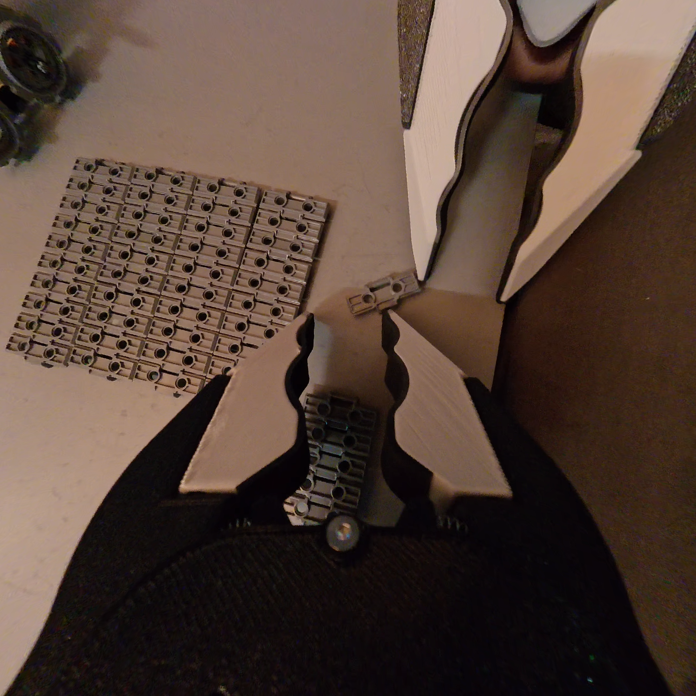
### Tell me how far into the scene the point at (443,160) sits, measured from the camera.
approx. 0.12 m

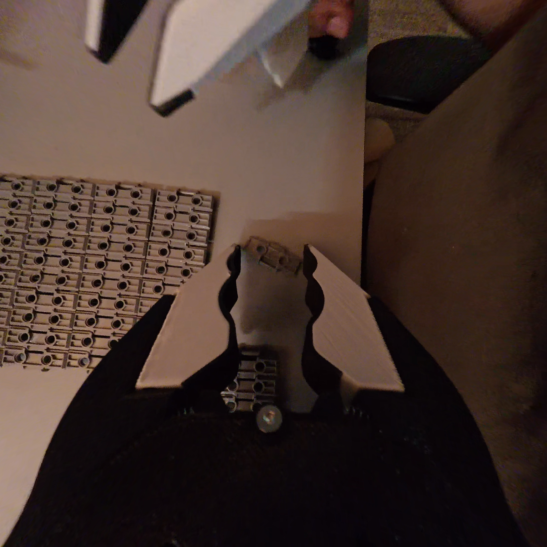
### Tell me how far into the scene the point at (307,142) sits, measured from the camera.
approx. 0.17 m

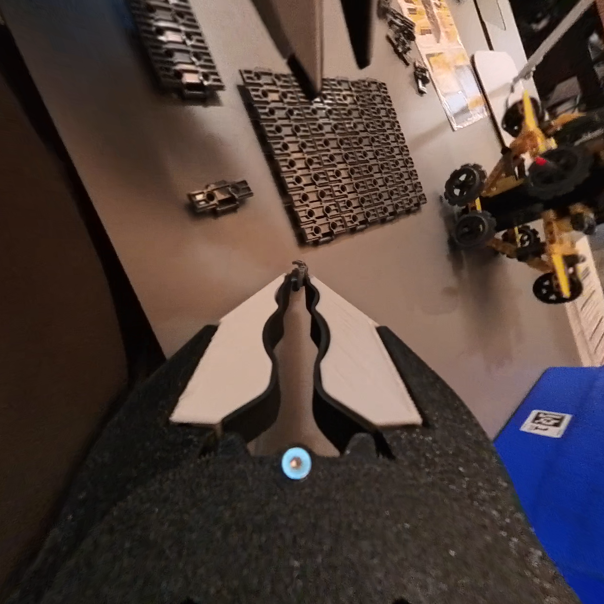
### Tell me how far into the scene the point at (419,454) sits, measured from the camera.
approx. 0.06 m

